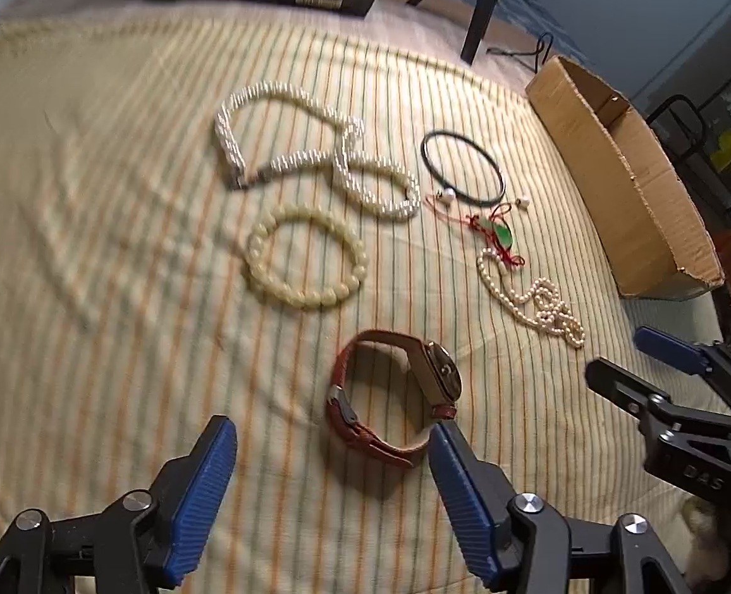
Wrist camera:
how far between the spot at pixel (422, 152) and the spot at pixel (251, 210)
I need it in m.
0.129 m
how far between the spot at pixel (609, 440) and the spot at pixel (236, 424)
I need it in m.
0.244 m
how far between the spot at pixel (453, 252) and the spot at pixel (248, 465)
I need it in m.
0.163 m
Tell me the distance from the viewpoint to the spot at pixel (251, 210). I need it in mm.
195 mm
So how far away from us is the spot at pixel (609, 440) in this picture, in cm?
22.3 cm
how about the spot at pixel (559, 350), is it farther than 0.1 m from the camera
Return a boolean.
true
